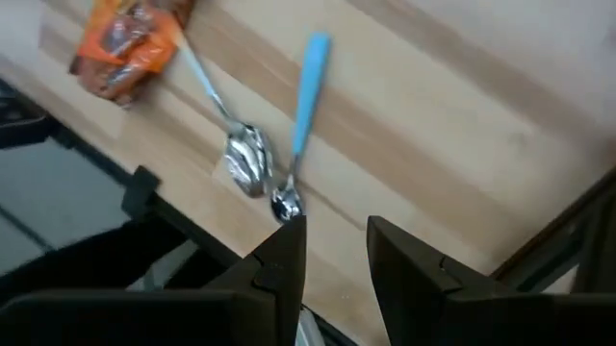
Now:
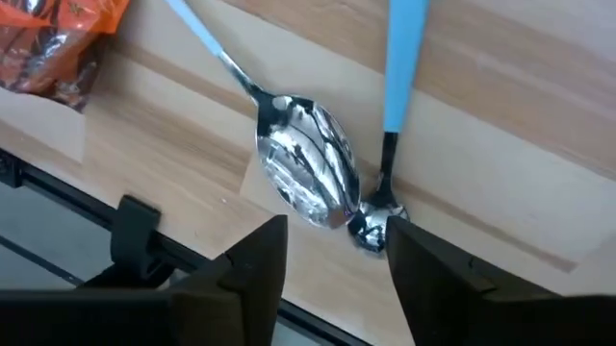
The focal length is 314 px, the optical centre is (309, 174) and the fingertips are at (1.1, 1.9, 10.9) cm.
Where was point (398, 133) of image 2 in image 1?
[299, 154]
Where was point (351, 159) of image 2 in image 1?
[269, 160]
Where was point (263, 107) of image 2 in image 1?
[230, 127]
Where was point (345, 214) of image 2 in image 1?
[261, 191]
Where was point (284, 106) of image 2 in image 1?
[241, 128]
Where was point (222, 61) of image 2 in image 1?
[213, 99]
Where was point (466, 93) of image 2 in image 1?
[335, 140]
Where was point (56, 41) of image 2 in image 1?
[124, 72]
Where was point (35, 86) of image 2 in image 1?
[107, 94]
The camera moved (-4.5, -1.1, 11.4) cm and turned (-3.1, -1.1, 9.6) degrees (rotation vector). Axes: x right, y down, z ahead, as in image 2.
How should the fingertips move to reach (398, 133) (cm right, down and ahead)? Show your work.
Same point in image 1: (299, 154)
Lens distortion: small
With the camera's turn undone = (299, 154) rotated by (3.1, 1.1, -9.6) degrees = (300, 138)
Parallax in x = 300 - 398 = -98 px
Pixels from centre = 300 - 309 = -9 px
Depth = (focal length * move right - pixels from centre * move ahead) / parallax = (314 * (-4.5) - (-9) * 11.4) / (-98) = (-1413 - (-102.6)) / (-98) = -1310.4 / (-98) = 13.4 cm
Right of the camera = (x - centre x) * depth / focal length = (398 - 309) * 13.4 / 314 = 3.8 cm
Down from the camera = (y - centre y) * depth / focal length = (133 - 174) * 13.4 / 314 = -1.7 cm
Offset = (right, down, depth) - fingertips = (3.8, -1.7, 13.4) - (1.1, 1.9, 10.9) = (2.7, -3.6, 2.5) cm
Between the fingers? no
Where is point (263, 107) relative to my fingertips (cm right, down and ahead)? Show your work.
Same point in image 1: (230, 127)
Lens distortion: small
With the camera's turn undone = (230, 127) rotated by (3.1, 1.1, -9.6) degrees = (228, 123)
Parallax in x = 228 - 263 = -35 px
Pixels from centre = 228 - 309 = -81 px
Depth = (focal length * move right - pixels from centre * move ahead) / parallax = (314 * (-4.5) - (-81) * 11.4) / (-35) = (-1413 - (-923.4)) / (-35) = -489.6 / (-35) = 14.0 cm
Right of the camera = (x - centre x) * depth / focal length = (263 - 309) * 14.0 / 314 = -2.1 cm
Down from the camera = (y - centre y) * depth / focal length = (107 - 174) * 14.0 / 314 = -3.0 cm
Offset = (right, down, depth) - fingertips = (-2.1, -3.0, 14.0) - (1.1, 1.9, 10.9) = (-3.2, -4.9, 3.1) cm
Between the fingers? no
